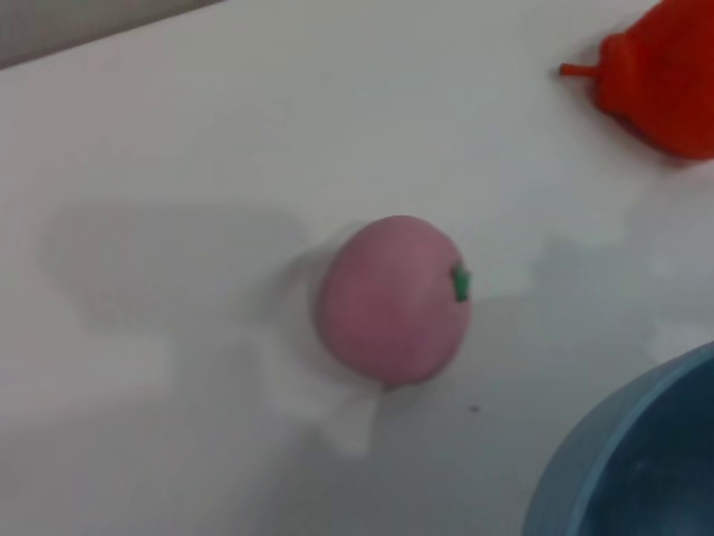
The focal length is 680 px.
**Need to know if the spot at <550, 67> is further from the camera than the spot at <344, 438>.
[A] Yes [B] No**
A

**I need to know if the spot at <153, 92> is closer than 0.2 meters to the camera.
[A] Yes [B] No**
B

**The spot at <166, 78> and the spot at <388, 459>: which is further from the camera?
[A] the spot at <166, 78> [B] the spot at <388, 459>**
A

